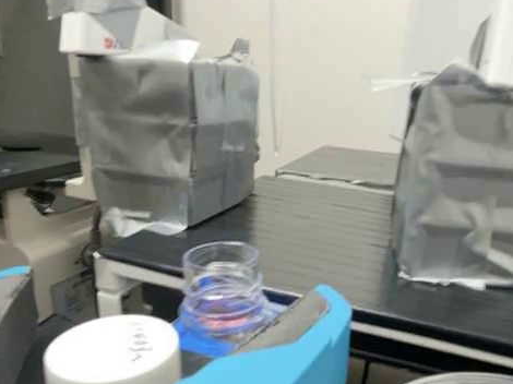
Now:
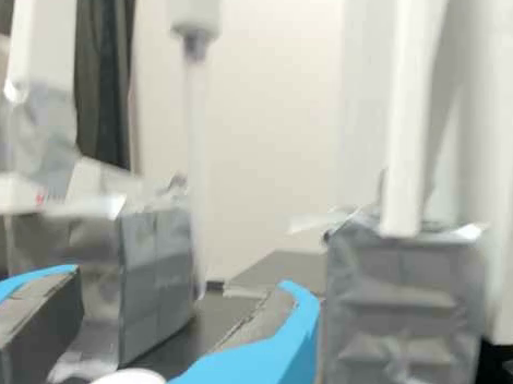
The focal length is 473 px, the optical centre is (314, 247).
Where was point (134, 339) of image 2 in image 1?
[201, 203]
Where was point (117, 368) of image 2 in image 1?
[186, 228]
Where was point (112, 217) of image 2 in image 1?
[185, 63]
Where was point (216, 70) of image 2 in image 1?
out of view
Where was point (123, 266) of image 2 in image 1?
[194, 121]
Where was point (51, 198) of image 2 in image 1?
[119, 44]
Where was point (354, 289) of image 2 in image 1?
[443, 149]
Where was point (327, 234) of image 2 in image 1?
[420, 86]
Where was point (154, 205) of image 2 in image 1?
[222, 62]
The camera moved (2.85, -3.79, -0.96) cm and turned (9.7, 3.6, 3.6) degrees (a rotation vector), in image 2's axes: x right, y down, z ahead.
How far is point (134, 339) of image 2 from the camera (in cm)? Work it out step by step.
Same point in image 1: (201, 203)
Lens distortion: small
Without the rotation = (201, 203) rotated by (-9.7, -3.6, -3.6) degrees = (169, 291)
Shift in y = 291 - 339 = -48 px
Pixels from centre = 291 - 247 = 44 px
Depth = (focal length × move down - pixels from centre × move ahead) / shift = (473 × (-3.79) - 44 × (-0.96)) / (-48) = (-1792.67 - (-42.24)) / (-48) = -1750.43 / (-48) = 36.5 cm
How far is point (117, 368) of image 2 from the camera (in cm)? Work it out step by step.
Same point in image 1: (186, 228)
Lens distortion: small
Without the rotation = (186, 228) rotated by (-9.7, -3.6, -3.6) degrees = (154, 318)
Shift in y = 318 - 368 = -50 px
Pixels from centre = 318 - 247 = 71 px
Depth = (focal length × move down - pixels from centre × move ahead) / shift = (473 × (-3.79) - 71 × (-0.96)) / (-50) = (-1792.67 - (-68.16)) / (-50) = -1724.51 / (-50) = 34.5 cm
